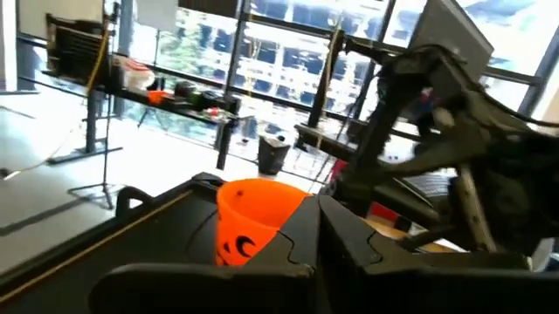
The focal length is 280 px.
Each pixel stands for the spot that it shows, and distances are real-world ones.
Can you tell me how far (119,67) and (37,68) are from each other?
7.574ft

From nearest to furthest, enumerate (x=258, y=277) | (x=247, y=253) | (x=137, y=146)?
1. (x=258, y=277)
2. (x=247, y=253)
3. (x=137, y=146)

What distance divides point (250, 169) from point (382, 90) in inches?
112.37

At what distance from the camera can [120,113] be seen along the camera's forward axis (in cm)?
384.0

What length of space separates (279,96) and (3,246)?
2.77m

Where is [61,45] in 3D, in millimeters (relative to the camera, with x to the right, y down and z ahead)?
(-1549, -802, 1963)

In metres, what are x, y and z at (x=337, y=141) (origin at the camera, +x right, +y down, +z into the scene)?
(0.200, -0.065, 1.021)

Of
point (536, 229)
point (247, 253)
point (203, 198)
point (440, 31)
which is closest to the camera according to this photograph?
point (536, 229)

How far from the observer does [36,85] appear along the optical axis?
354.0cm

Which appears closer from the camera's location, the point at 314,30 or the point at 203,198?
the point at 203,198

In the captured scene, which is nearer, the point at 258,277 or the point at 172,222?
the point at 258,277

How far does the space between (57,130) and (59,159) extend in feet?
2.66

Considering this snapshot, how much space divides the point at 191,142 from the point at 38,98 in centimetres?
198.0

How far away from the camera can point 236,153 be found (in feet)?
11.85

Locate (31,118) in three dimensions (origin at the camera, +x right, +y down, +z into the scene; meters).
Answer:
(-2.836, -0.471, 3.158)

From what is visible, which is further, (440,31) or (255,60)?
(255,60)

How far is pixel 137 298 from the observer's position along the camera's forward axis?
3.6cm

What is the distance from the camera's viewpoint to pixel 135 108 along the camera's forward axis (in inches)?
149.10

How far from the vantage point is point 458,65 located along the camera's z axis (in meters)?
0.41

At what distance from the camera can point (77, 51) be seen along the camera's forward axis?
196.0cm

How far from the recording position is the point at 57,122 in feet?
10.39

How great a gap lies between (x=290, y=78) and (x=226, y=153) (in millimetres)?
1486

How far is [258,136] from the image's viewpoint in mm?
3432
